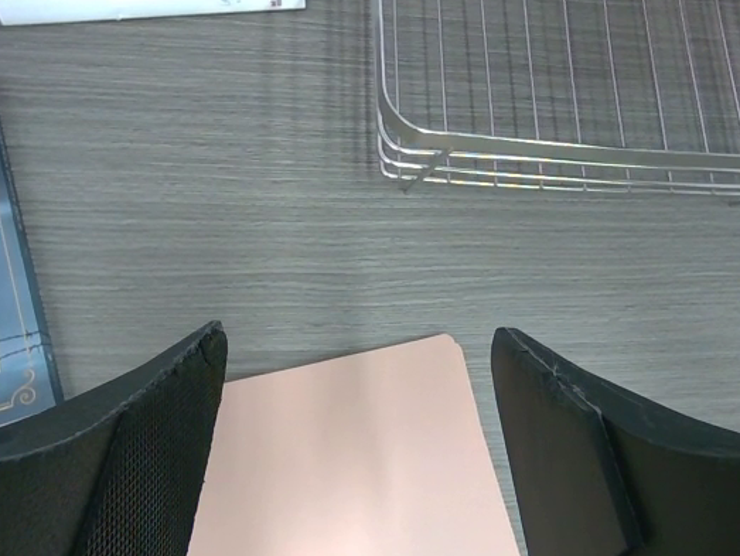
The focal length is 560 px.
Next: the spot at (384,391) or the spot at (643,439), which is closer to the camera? spot at (643,439)
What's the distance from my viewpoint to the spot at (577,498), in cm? 9.2
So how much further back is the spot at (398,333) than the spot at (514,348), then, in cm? 20.1
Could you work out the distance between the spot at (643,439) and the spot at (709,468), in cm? 1.6
